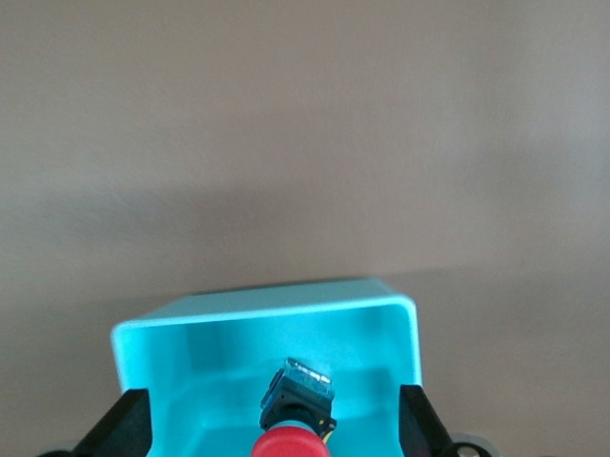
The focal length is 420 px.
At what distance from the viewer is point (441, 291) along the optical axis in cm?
26.6

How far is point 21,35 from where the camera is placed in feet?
0.85

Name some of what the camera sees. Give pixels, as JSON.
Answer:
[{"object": "cyan box", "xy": [268, 318]}]

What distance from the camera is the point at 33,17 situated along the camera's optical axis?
0.846 ft

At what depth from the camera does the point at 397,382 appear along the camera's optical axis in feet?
0.84

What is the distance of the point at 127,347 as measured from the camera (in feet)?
0.67

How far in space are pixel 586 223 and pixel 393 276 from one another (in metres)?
0.12

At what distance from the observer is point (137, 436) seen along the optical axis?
136mm

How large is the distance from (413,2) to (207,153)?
0.15 meters

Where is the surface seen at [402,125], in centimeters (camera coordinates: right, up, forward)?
(5.9, 6.2, 25.5)

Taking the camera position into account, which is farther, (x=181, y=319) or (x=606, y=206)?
(x=606, y=206)

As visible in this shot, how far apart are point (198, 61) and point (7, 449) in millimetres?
298

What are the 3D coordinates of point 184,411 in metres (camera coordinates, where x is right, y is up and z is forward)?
(-0.077, -0.117, 0.265)

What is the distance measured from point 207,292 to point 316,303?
3.68 inches

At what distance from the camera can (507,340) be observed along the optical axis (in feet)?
0.88

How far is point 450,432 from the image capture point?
0.905ft
